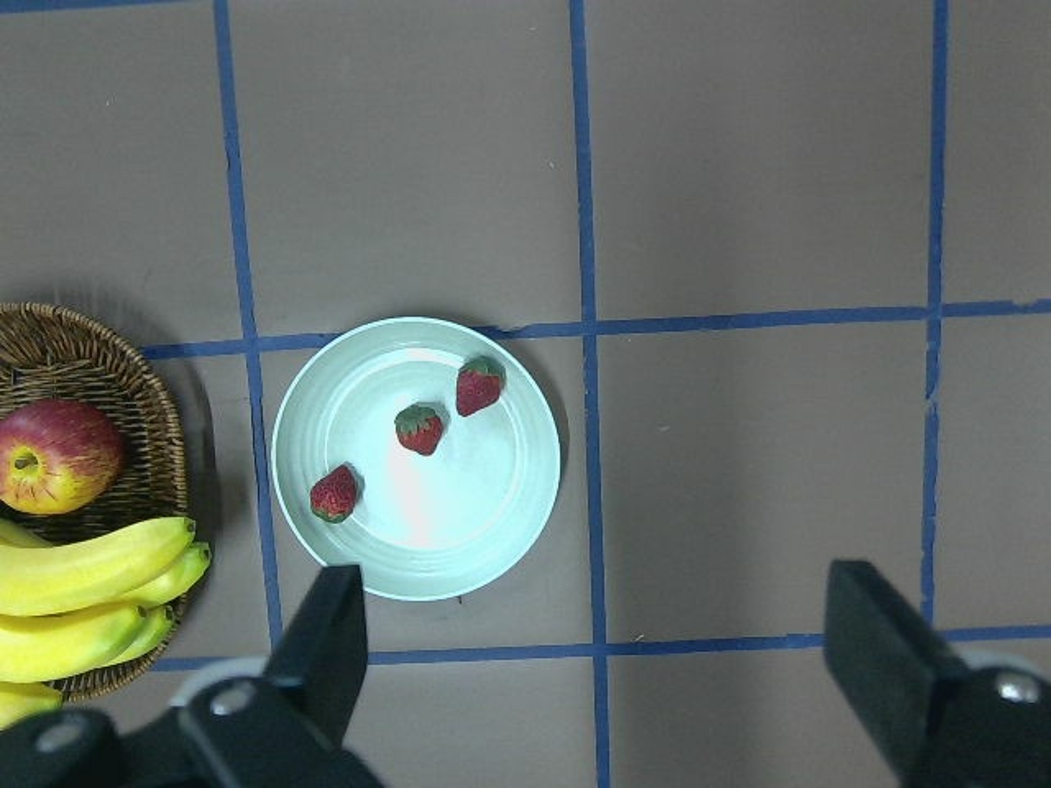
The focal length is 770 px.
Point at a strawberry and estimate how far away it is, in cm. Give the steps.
Position in the image: (417, 426)
Endpoints: (408, 449), (427, 405)
Apparent span = √((427 - 408)² + (449 - 405)²) = 48 px
True span ≈ 3.2 cm
Depth = focal length × true span / apparent span = 770 × 3.2 / 48 = 51.3 cm
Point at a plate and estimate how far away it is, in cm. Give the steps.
Position in the image: (444, 521)
Endpoints: (290, 384), (541, 531)
Apparent span = √((541 - 290)² + (531 - 384)²) = 291 px
True span ≈ 19.8 cm
Depth = focal length × true span / apparent span = 770 × 19.8 / 291 = 52.4 cm
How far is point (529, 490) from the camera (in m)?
0.538
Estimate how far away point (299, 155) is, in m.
0.521
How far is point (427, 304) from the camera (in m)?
0.534
